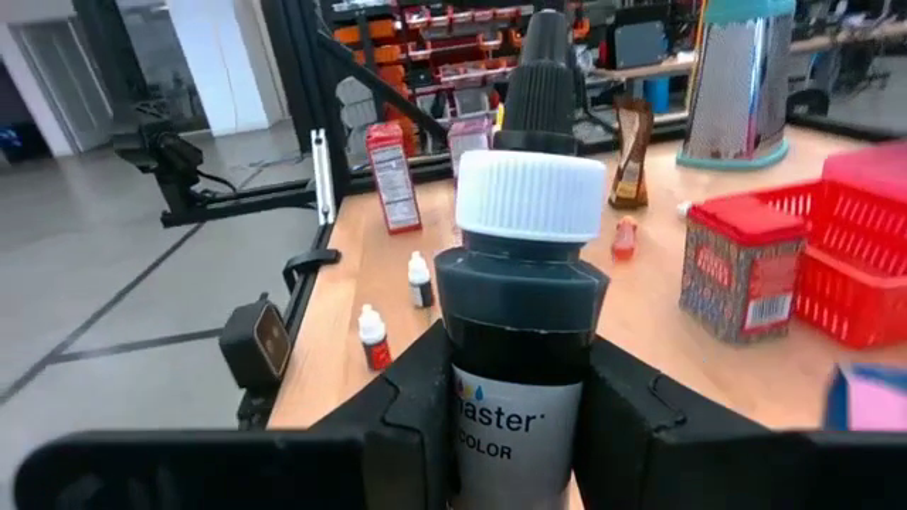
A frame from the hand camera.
how long is the white ribbed cap at pixel (530,193)
I need it in centimetres. -> 2.5 cm
Any idea how wide the white ribbed cap at pixel (530,193) is in centimetres? -> 1.4 cm
How far away does the white ribbed cap at pixel (530,193) sit from the point where this was shot in centimetres? -> 7.4 cm
What distance is there between the white ribbed cap at pixel (530,193) and the dark bottle at pixel (520,292) in centimetres? -> 1.6 cm
